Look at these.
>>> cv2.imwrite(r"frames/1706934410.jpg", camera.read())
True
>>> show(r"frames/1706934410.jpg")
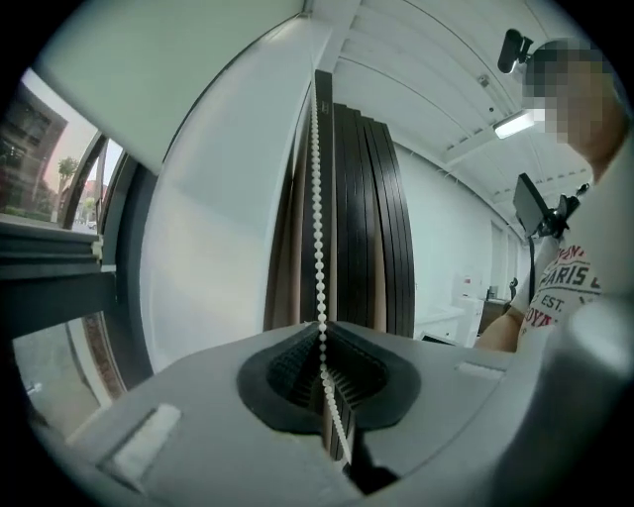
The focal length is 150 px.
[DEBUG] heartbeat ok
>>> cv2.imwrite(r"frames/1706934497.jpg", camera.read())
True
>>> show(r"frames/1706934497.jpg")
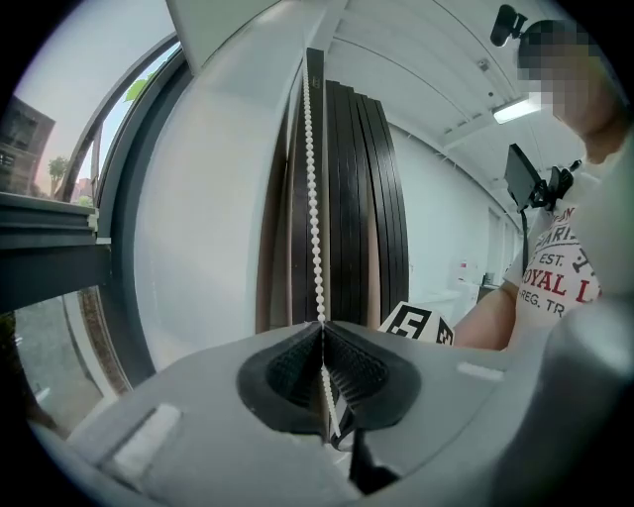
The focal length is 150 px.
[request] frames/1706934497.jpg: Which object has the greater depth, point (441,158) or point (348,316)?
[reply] point (441,158)
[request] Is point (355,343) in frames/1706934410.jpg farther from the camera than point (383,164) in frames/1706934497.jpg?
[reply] no
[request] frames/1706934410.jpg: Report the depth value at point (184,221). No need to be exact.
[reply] about 21 centimeters
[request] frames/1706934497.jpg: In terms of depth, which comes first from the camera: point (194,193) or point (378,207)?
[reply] point (194,193)
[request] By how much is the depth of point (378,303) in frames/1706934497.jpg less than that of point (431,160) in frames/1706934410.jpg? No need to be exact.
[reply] 111 centimeters
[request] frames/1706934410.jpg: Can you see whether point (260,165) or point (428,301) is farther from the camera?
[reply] point (428,301)
